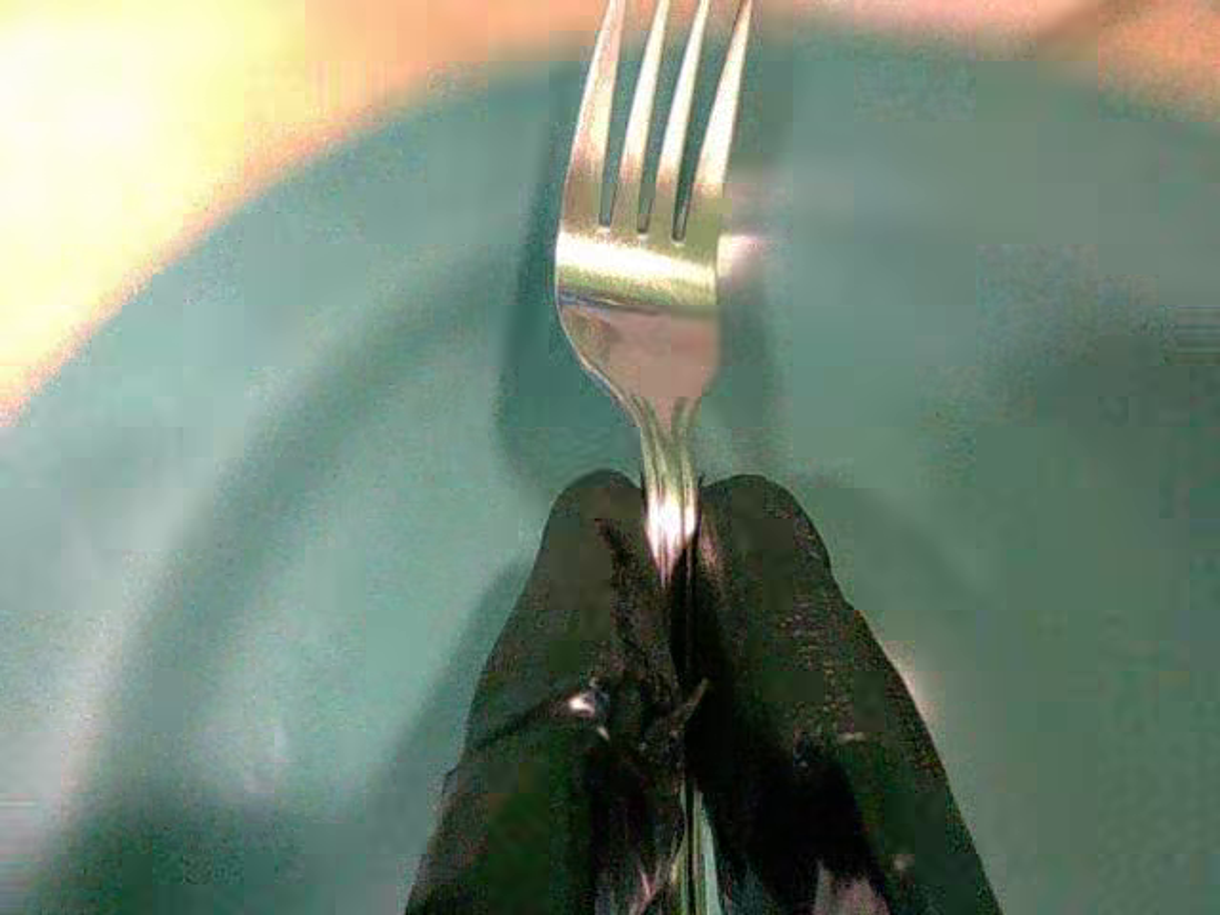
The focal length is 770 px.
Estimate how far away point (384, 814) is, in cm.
9.6
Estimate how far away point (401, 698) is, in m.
0.102
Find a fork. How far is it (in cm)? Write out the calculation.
Pixel: (633, 262)
Opposite edges: (554, 277), (716, 293)
Size in pixels = √((716 - 554)² + (293 - 277)²) = 163 px
Real size ≈ 2.4 cm
Distance = focal length × real size / size in pixels = 770 × 2.4 / 163 = 11.3 cm
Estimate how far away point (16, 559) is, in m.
0.095
